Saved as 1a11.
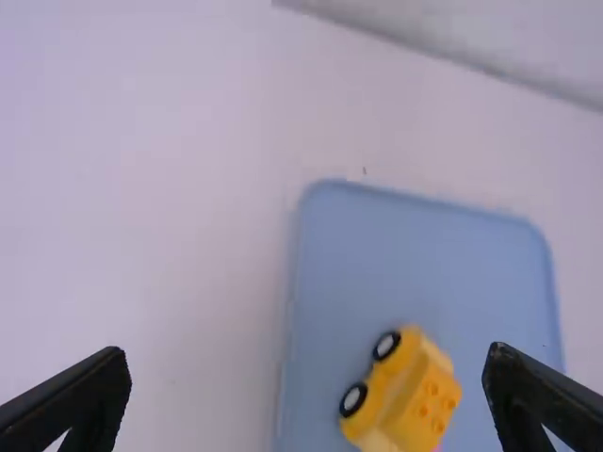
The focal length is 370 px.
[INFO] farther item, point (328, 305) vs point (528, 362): Point (328, 305).
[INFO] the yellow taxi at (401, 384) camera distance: 27 centimetres.
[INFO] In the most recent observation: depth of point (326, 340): 30 centimetres.
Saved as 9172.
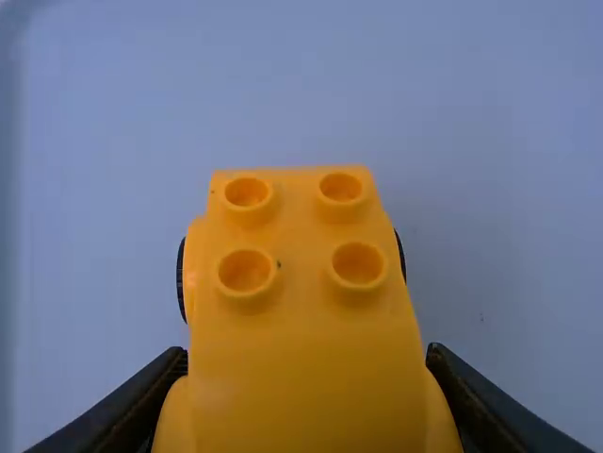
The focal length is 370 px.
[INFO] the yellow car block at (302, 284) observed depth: 6 centimetres.
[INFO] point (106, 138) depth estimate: 15 centimetres.
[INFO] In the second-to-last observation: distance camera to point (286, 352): 29 centimetres.
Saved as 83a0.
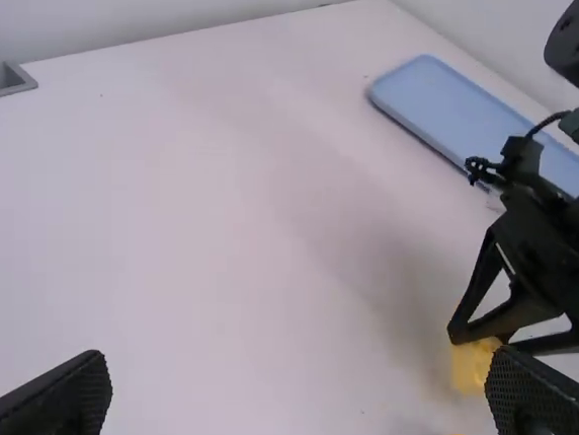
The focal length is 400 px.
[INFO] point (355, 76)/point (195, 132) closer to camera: Point (195, 132).
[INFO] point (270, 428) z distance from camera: 22 centimetres.
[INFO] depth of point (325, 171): 39 centimetres.
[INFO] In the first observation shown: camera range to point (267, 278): 30 centimetres.
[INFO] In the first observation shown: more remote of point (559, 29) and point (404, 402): Point (559, 29).
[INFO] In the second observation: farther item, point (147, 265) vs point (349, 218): Point (147, 265).
